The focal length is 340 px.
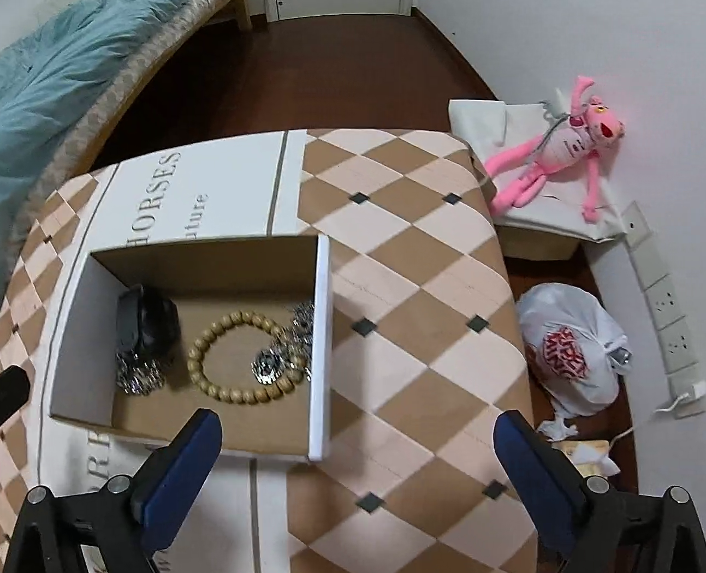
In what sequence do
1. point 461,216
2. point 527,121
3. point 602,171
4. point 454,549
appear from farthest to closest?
point 527,121
point 602,171
point 461,216
point 454,549

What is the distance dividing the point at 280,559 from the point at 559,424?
63.8 cm

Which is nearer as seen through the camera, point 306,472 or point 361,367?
point 306,472

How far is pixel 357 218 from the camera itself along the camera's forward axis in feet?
0.912

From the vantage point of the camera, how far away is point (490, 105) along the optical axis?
74.8 centimetres

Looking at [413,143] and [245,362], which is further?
[413,143]

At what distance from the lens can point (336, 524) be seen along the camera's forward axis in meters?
0.171

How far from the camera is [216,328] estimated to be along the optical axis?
226 mm

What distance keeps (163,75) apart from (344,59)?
38.93 inches

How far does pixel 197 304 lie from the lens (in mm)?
239

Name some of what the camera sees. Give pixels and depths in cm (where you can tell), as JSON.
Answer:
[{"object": "open cardboard box", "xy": [321, 340], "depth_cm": 15.6}, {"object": "bead bracelet", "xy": [242, 359]}, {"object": "black watch", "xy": [147, 321], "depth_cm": 19.0}, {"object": "table", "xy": [414, 285], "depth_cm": 24.8}]

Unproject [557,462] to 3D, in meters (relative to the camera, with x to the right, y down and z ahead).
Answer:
(0.056, 0.046, 0.070)

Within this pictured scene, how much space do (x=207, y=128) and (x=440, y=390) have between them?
1226 millimetres

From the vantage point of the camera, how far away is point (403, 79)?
3.959 feet

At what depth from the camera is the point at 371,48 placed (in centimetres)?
137.8

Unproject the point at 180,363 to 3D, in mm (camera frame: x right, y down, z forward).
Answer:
(-126, 53, 218)

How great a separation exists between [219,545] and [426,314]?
220 millimetres

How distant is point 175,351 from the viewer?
8.74 inches
